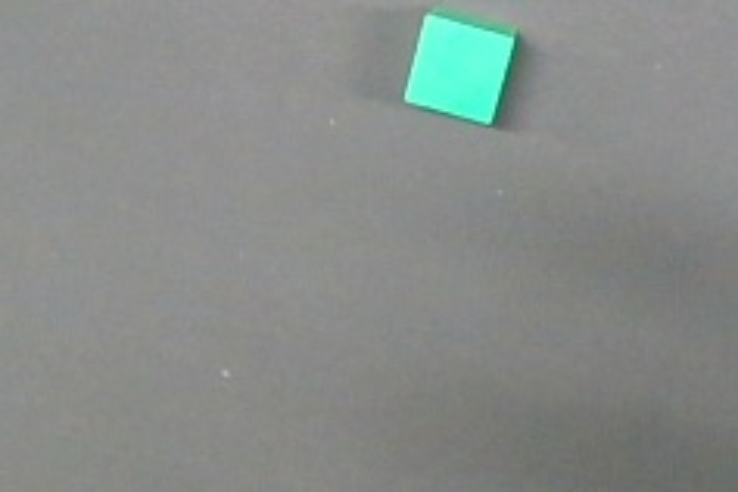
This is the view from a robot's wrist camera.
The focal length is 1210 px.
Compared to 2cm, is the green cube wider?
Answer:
yes
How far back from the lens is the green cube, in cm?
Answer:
48.9cm
